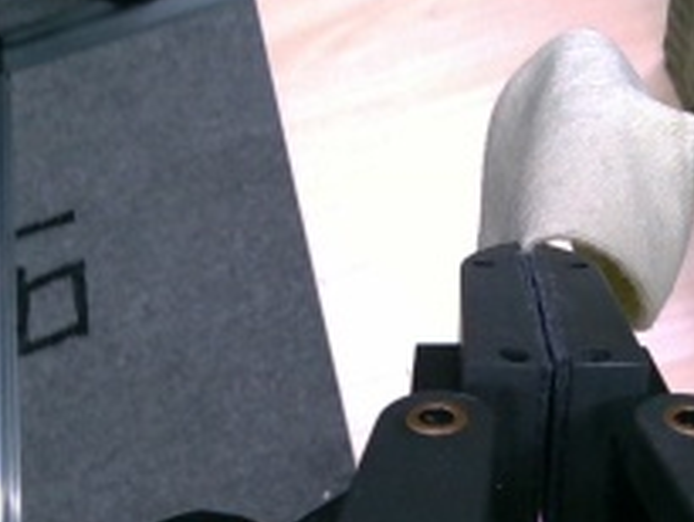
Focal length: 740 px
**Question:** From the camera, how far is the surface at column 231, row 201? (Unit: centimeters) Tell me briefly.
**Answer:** The surface at column 231, row 201 sits about 114 cm away.

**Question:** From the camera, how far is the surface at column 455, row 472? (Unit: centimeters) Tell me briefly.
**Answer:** The surface at column 455, row 472 sits about 7 cm away.

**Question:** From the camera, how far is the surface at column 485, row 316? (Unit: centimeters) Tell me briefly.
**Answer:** The surface at column 485, row 316 sits about 10 cm away.

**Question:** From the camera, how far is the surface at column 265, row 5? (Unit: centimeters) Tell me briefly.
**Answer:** The surface at column 265, row 5 sits about 40 cm away.

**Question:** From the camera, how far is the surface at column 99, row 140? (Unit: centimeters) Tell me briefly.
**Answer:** The surface at column 99, row 140 sits about 126 cm away.

